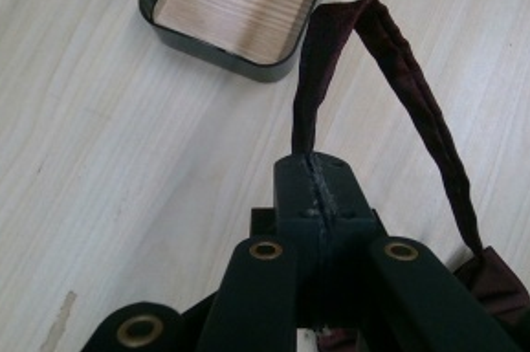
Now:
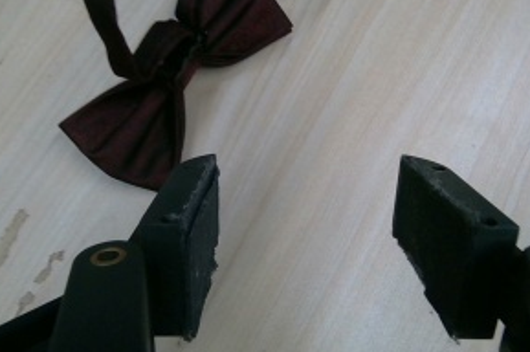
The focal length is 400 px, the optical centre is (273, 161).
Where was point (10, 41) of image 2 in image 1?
[44, 151]
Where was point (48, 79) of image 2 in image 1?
[79, 181]
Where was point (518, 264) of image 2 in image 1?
on the gripper
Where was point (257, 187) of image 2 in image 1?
hidden
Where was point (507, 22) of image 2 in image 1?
[458, 88]
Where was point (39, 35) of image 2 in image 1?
[67, 144]
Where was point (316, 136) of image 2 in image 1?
hidden
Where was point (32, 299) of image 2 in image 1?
out of view
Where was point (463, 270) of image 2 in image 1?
on the gripper
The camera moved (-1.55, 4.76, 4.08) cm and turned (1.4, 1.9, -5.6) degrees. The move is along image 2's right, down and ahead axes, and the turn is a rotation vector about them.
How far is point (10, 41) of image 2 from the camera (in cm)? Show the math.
Match in image 1: (44, 151)
Lens distortion: small
Without the rotation = (44, 151) rotated by (-1.4, -1.9, 5.6) degrees = (28, 137)
Shift in y = 137 - 41 = 96 px
Pixels from centre = 137 - 161 = -24 px
Depth = (focal length × move down - pixels from centre × move ahead) / shift = (400 × 4.76 - (-24) × 4.08) / 96 = (1904 - (-97.92)) / 96 = 2001.92 / 96 = 20.9 cm
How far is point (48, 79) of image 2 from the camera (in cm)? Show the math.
Match in image 1: (79, 181)
Lens distortion: small
Without the rotation = (79, 181) rotated by (-1.4, -1.9, 5.6) degrees = (61, 171)
Shift in y = 171 - 79 = 92 px
Pixels from centre = 171 - 161 = 10 px
Depth = (focal length × move down - pixels from centre × move ahead) / shift = (400 × 4.76 - 10 × 4.08) / 92 = (1904 - 40.8) / 92 = 1863.2 / 92 = 20.3 cm
